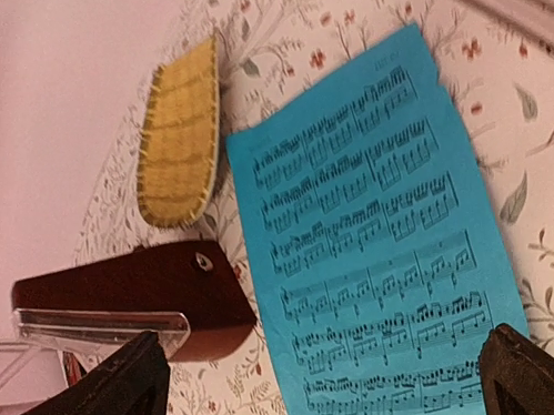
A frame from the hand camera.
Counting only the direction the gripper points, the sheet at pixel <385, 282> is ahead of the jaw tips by 0.124 meters.
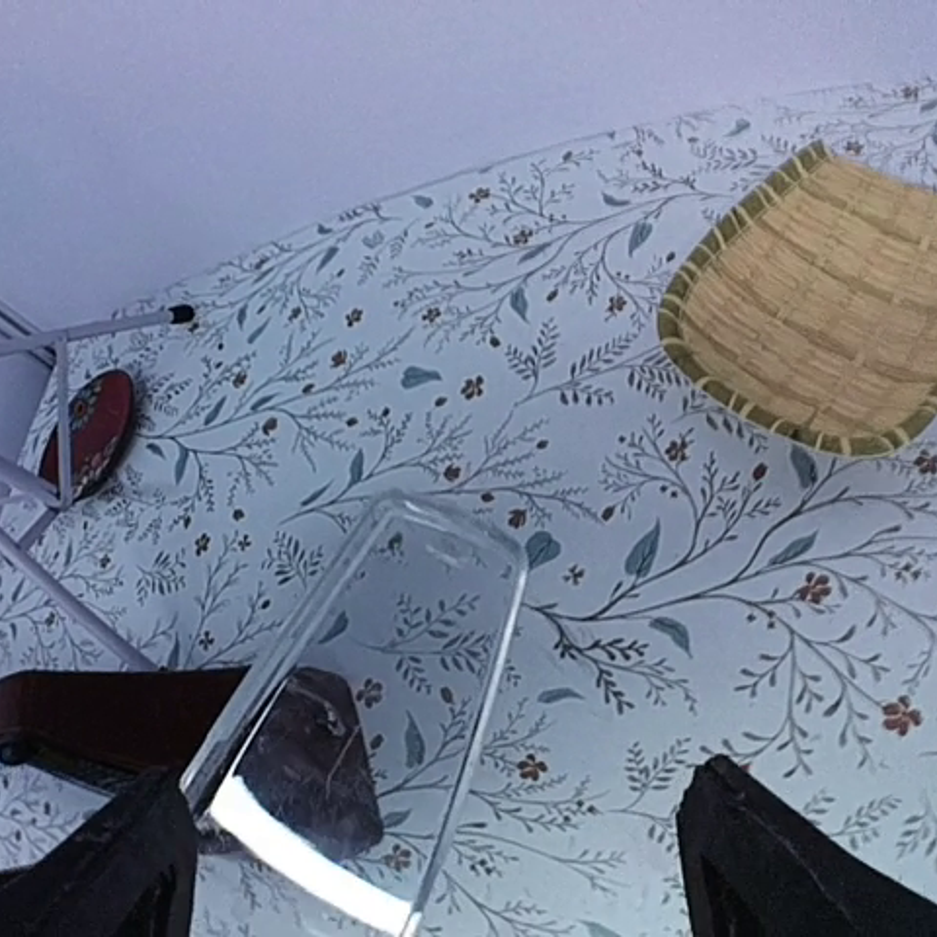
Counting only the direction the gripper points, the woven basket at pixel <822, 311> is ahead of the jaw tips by 0.269 meters.
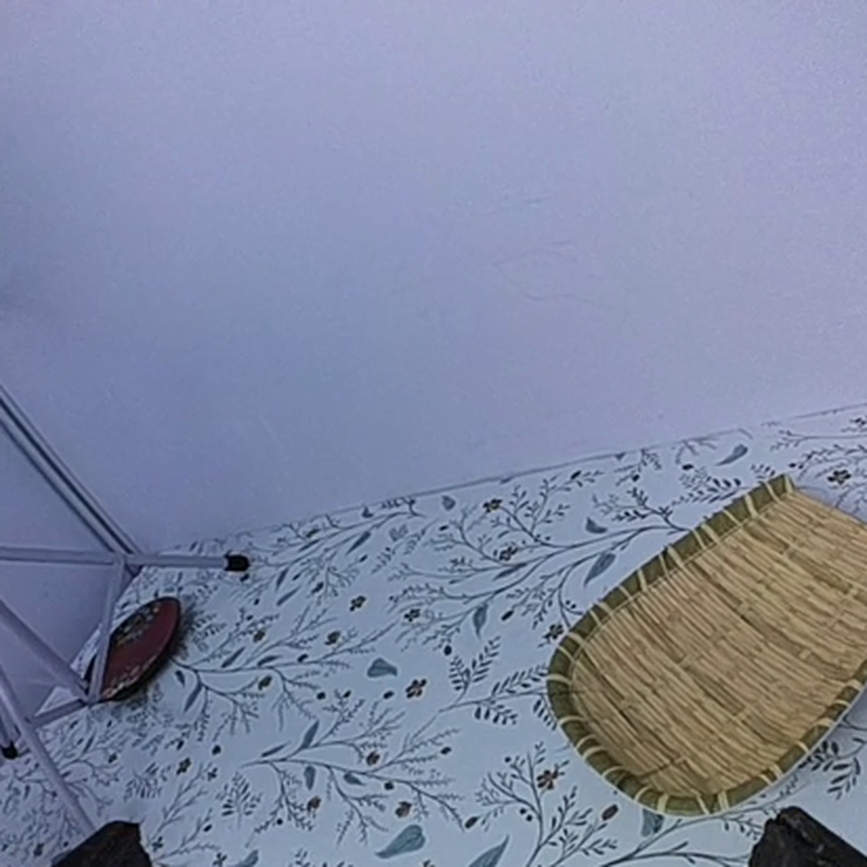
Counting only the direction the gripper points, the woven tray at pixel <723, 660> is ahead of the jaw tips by 0.235 meters.
